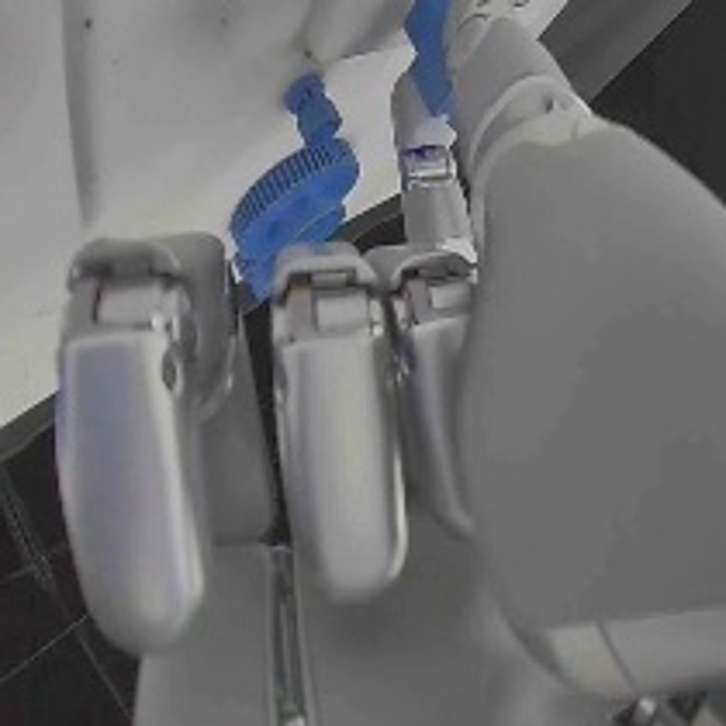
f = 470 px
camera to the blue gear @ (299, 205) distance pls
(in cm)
around 19.2 centimetres

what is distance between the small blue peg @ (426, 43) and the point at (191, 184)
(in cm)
around 8.9 centimetres

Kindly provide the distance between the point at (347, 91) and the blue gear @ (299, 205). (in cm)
around 4.3 centimetres

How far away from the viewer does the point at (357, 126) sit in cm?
around 19.7 centimetres

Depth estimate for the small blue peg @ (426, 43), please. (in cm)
around 11.9 centimetres

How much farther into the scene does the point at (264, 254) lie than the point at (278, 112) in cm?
around 6.3 centimetres

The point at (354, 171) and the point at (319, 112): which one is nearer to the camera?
the point at (319, 112)

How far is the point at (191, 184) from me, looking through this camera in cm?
around 15.7 centimetres

